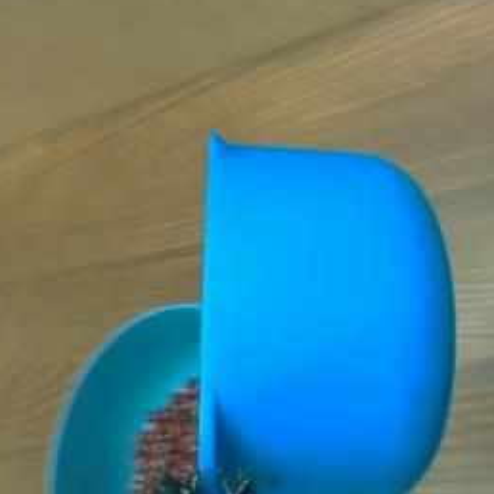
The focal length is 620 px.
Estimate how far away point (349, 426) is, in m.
0.11
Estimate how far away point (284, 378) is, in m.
0.10
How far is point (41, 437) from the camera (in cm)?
51.5
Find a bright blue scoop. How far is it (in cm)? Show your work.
Position in the image: (326, 305)
Edge pixels: (204, 325), (452, 331)
Apparent size = √((452 - 204)² + (331 - 325)²) = 248 px
Physical size ≈ 4.5 cm
Depth = focal length × physical size / apparent size = 620 × 4.5 / 248 = 11.2 cm
